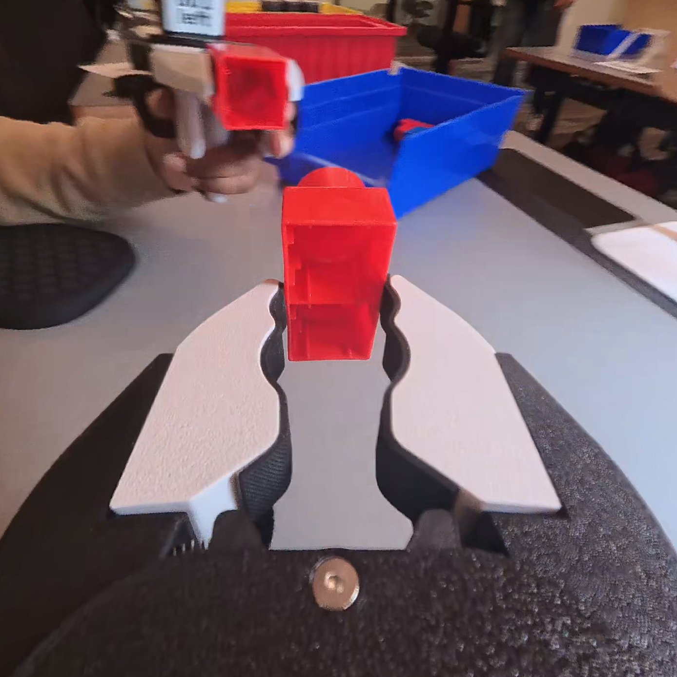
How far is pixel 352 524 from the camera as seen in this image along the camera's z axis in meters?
0.22

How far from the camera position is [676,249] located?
0.42 m

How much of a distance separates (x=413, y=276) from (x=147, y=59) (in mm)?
263

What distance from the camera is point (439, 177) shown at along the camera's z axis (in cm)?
46.1

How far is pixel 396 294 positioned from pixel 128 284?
31.3 cm

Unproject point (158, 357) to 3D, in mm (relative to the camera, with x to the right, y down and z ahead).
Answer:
(-42, 4, 93)

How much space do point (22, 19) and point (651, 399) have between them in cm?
144.5

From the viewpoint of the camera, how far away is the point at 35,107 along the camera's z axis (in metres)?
0.92

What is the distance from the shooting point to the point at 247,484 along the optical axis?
70mm

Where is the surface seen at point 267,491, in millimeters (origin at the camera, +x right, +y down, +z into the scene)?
(-13, 28, 75)

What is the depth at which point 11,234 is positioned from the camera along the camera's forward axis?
36.4cm

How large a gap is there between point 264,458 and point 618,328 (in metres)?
0.36

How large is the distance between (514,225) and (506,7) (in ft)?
9.09

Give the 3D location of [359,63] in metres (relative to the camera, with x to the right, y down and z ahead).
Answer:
(0.046, -0.583, 0.785)

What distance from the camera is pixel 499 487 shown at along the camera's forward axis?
0.220 feet

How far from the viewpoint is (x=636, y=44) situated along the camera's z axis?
174.3 centimetres

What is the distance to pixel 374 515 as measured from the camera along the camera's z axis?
0.22 metres
